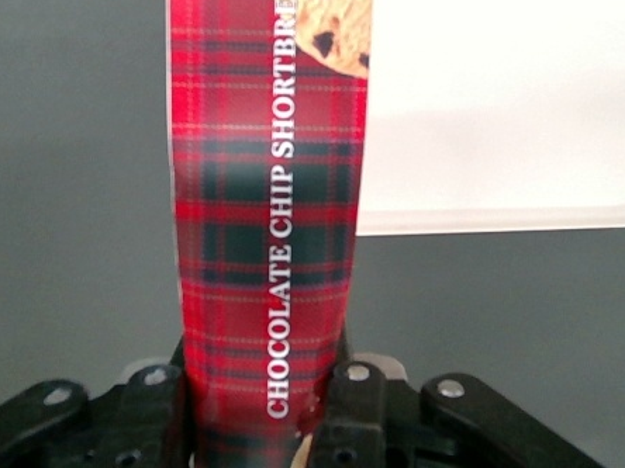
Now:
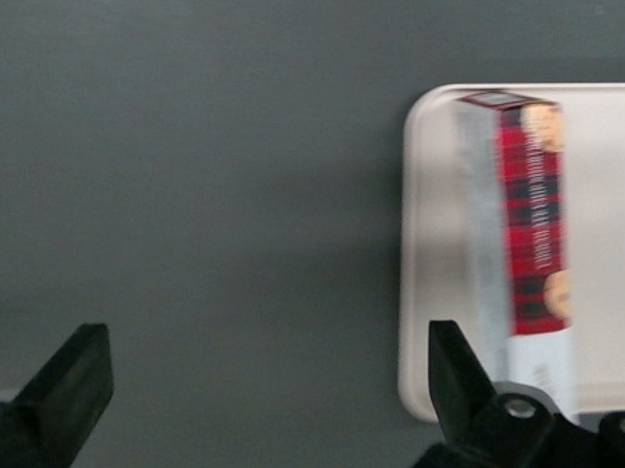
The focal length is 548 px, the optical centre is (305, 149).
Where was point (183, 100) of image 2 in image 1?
out of view
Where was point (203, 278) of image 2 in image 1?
[60, 60]
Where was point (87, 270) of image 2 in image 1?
out of view
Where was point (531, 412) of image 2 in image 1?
on the gripper
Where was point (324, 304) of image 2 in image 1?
hidden
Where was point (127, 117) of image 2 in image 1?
out of view
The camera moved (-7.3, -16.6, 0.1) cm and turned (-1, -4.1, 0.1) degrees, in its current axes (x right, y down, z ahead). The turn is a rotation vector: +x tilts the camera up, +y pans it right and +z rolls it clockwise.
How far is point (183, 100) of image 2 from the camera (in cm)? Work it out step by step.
In image 1: out of view, so can't triangulate
Estimated depth ≈ 38.0 cm
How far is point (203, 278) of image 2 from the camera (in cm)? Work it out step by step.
In image 1: (60, 60)
Lens distortion: small
With the camera's turn undone = (60, 60) rotated by (1, 4.1, -0.1) degrees = (105, 53)
Disparity in y = 53 - 278 = -225 px
Pixels from centre = 53 - 149 = -96 px
Depth = (focal length × move down - pixels from centre × move ahead) / disparity = (548 × (-16.6) - (-96) × 0.1) / (-225) = (-9096.8 - (-9.6)) / (-225) = -9087.2 / (-225) = 40.4 cm
